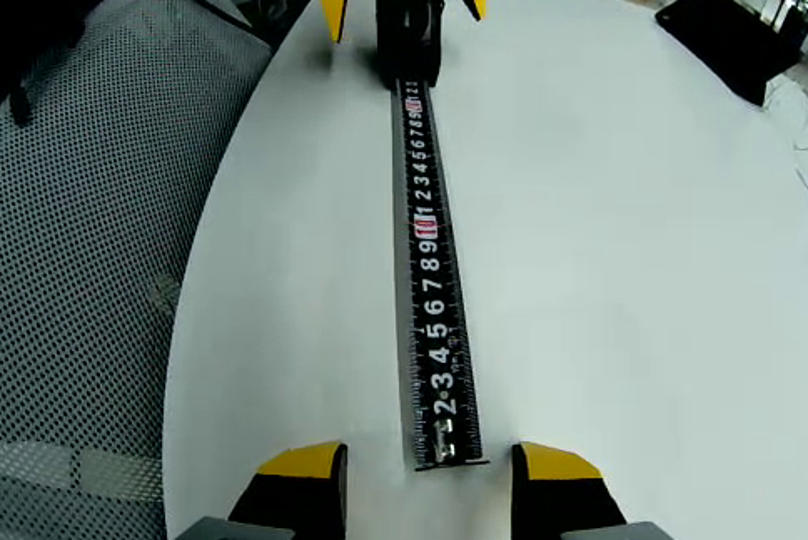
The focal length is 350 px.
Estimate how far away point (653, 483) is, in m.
0.115
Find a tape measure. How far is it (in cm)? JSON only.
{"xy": [446, 432], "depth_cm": 12.2}
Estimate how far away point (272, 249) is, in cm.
16.9
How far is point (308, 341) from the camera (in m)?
0.147
